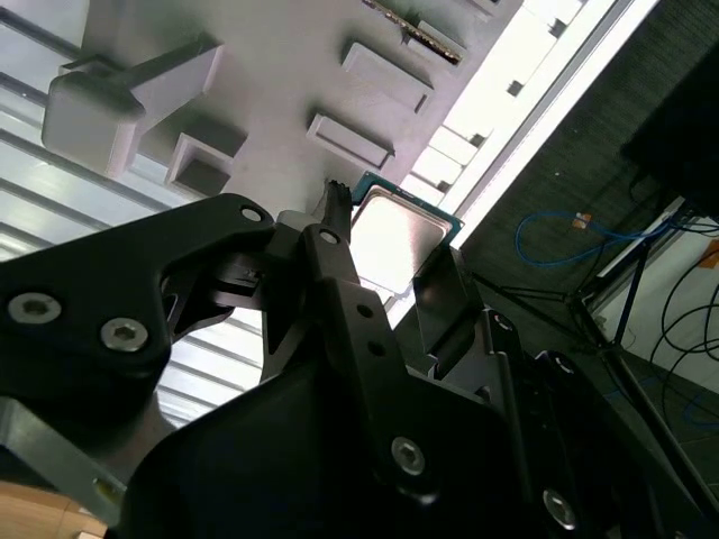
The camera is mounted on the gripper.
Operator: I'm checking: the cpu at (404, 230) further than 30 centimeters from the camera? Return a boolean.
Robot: False
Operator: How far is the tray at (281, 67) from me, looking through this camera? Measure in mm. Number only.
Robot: 275
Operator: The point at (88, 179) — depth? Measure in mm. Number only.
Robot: 327
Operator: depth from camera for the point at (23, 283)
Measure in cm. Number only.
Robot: 6.7
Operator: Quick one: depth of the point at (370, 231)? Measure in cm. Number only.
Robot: 15.6
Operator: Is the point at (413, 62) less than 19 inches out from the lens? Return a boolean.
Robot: True
